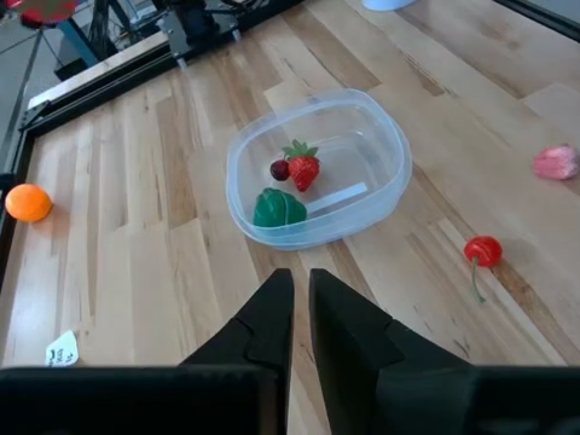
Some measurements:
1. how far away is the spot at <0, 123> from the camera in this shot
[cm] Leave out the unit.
292.8
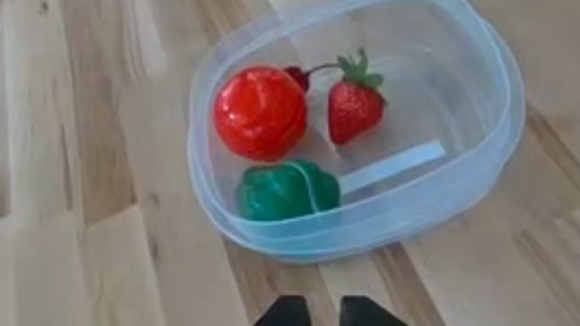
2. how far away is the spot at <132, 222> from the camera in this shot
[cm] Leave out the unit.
42.8
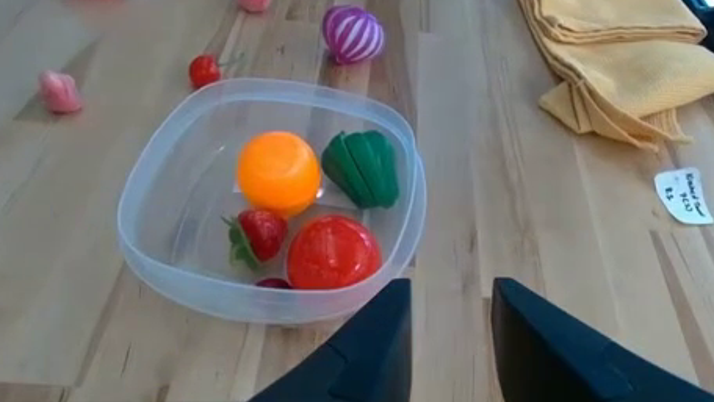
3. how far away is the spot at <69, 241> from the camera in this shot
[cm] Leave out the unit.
33.1
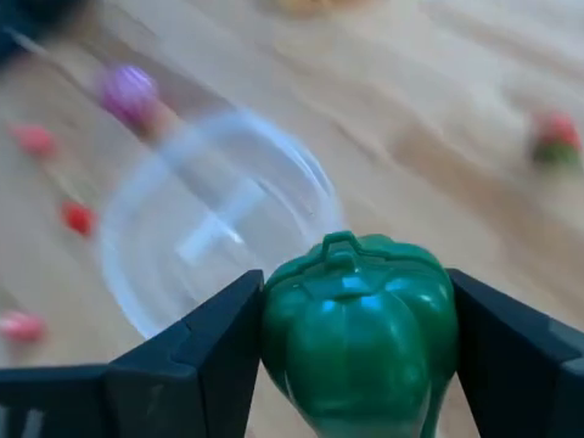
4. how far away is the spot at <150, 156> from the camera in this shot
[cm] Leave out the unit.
40.8
